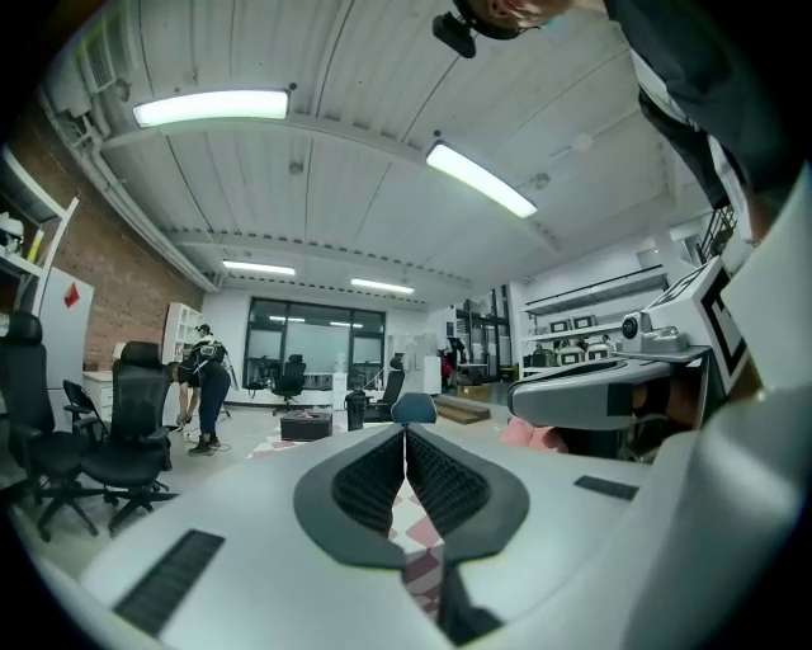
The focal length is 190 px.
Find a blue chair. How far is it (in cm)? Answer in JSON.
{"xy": [412, 410], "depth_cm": 180.3}
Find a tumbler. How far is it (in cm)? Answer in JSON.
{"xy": [355, 410], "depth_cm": 80.4}
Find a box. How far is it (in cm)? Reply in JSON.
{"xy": [307, 427], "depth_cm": 68.7}
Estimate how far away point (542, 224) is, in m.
2.138
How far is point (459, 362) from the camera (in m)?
5.751
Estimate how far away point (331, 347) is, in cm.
476.6
